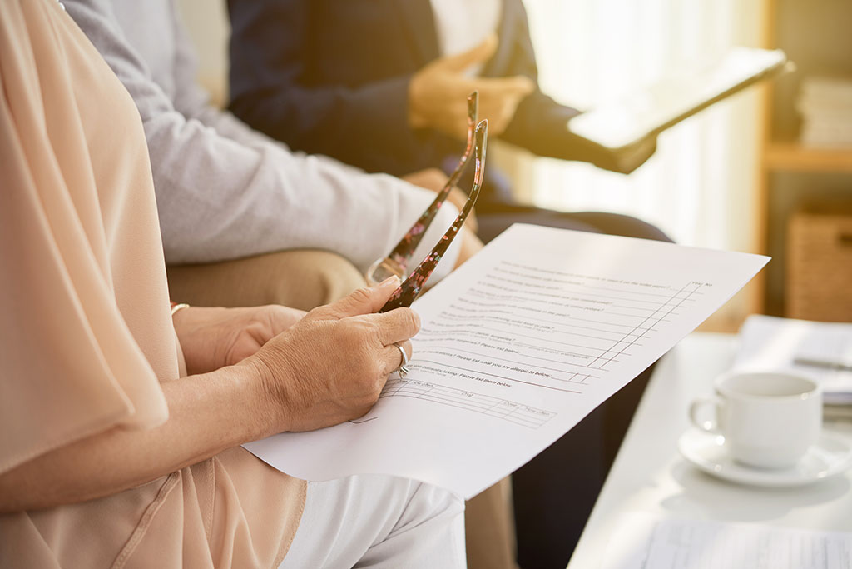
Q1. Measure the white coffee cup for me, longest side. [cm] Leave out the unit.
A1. 8.9

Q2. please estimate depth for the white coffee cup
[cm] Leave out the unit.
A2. 94.1

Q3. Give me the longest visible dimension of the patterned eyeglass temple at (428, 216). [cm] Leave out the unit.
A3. 14.7

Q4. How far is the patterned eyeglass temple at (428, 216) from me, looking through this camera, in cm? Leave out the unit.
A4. 93.0

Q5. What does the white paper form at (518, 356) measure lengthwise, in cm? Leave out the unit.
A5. 29.7

